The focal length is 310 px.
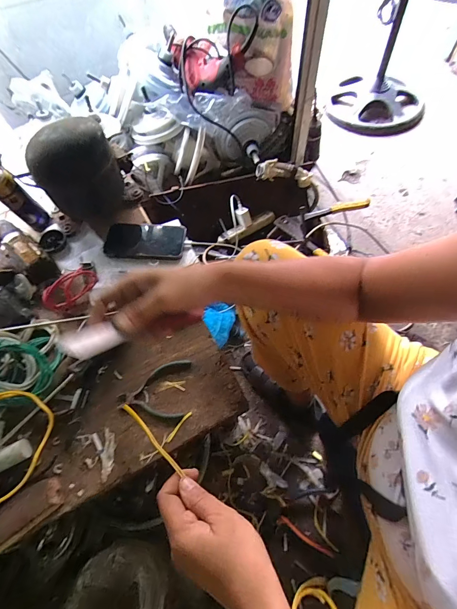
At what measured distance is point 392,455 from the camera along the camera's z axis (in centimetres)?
35.8

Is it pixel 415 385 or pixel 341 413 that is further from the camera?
pixel 341 413

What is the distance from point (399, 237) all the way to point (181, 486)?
1031 mm

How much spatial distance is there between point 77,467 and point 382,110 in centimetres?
159.8

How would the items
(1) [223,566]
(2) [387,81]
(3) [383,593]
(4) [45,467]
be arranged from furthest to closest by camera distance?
(2) [387,81] → (4) [45,467] → (3) [383,593] → (1) [223,566]

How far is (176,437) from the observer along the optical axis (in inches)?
18.43

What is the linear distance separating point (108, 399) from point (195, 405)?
0.479 ft

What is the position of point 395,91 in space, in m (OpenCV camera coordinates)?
(0.712, -0.909, 1.300)

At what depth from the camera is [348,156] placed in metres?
1.185

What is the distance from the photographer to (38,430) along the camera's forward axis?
0.489 metres

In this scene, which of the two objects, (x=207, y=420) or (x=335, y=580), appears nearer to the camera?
(x=207, y=420)

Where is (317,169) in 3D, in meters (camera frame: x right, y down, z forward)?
(0.330, -0.500, 1.133)

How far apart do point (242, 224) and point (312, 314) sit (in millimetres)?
522

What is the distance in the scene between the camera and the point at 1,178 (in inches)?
22.13

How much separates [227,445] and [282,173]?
28.10 inches

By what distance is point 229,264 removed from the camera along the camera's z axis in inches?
14.00

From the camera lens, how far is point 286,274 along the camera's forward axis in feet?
1.247

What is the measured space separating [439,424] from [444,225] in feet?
3.306

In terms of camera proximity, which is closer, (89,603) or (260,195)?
(89,603)

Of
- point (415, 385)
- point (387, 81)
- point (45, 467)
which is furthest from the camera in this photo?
point (387, 81)

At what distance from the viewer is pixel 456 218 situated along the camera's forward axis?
3.349 ft

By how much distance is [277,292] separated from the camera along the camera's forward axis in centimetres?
37.3

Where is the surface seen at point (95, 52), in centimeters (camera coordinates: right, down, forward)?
(-40.2, -76.4, 92.6)
